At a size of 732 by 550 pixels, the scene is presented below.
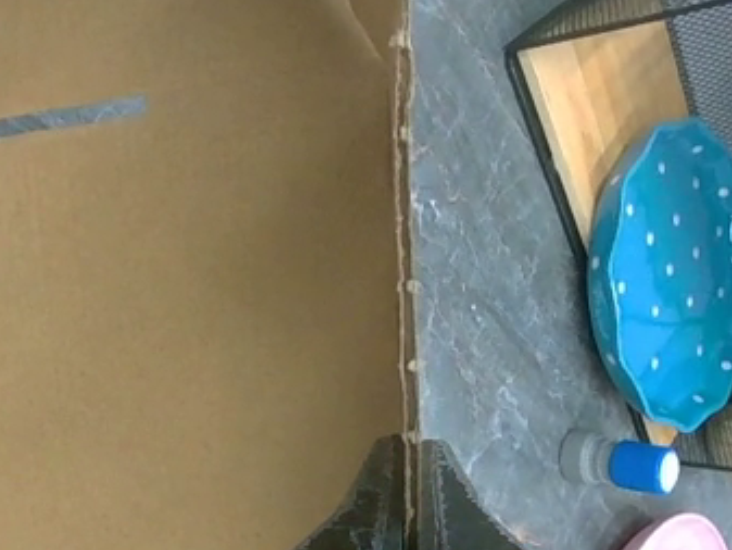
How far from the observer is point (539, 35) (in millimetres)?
446

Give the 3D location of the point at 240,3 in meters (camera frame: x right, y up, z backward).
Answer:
(-0.024, 0.052, -0.170)

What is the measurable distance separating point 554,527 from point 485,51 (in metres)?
0.273

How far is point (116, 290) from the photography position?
19.0cm

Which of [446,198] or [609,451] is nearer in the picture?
[446,198]

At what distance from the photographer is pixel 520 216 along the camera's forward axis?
1.536ft

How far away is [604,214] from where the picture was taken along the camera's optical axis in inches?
19.04

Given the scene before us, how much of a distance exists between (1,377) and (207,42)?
9.7 cm

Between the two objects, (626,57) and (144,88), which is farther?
(626,57)

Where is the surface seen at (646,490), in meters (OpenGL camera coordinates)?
(0.157, -0.120, -0.458)

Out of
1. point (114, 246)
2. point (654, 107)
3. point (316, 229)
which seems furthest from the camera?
point (654, 107)

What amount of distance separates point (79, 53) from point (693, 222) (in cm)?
46.3

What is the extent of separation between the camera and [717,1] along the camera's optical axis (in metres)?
0.370

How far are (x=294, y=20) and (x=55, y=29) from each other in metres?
0.061

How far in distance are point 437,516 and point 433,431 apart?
0.321 meters

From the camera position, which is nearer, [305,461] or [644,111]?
[305,461]

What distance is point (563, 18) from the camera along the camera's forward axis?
1.508 feet

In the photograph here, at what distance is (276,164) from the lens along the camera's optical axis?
168 mm

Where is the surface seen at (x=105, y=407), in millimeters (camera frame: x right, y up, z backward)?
(-58, -30, -193)

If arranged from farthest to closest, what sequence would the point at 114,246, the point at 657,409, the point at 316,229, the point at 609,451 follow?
the point at 657,409, the point at 609,451, the point at 114,246, the point at 316,229

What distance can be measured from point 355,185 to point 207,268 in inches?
1.51

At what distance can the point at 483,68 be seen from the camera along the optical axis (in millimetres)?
447

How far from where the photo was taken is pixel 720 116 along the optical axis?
589 mm
